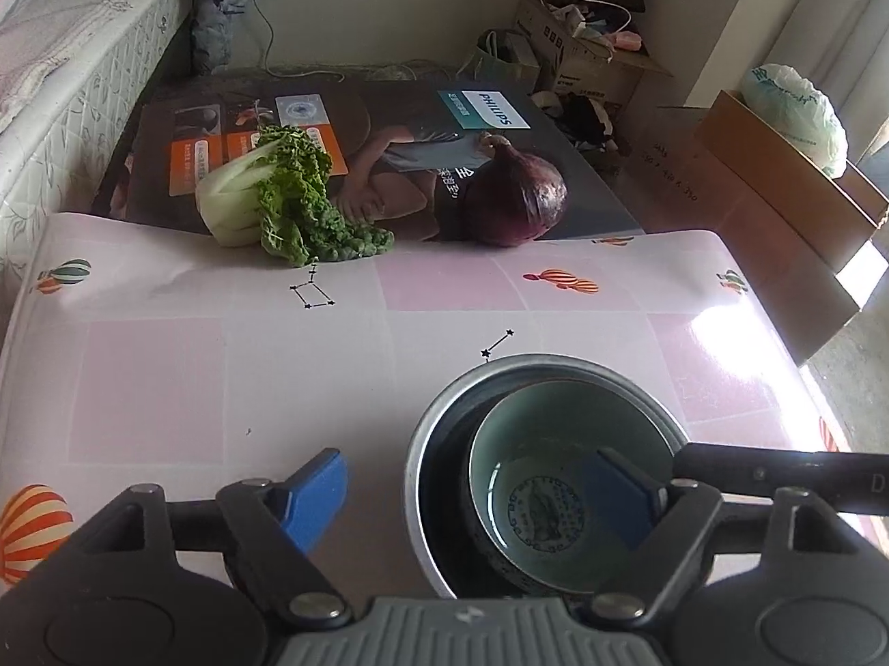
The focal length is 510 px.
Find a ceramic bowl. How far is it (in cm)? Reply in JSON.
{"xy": [532, 440], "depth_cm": 26.7}
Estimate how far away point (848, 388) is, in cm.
119.8
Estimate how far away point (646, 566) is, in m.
0.069
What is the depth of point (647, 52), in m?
1.274
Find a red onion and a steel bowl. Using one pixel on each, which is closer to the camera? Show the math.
Red onion: pixel (518, 201), depth ≈ 43.2 cm
Steel bowl: pixel (426, 474), depth ≈ 23.0 cm
Comparison: 23.0 < 43.2
Closer to the camera: steel bowl
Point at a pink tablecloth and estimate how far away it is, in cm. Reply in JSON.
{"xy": [190, 365], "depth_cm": 27.7}
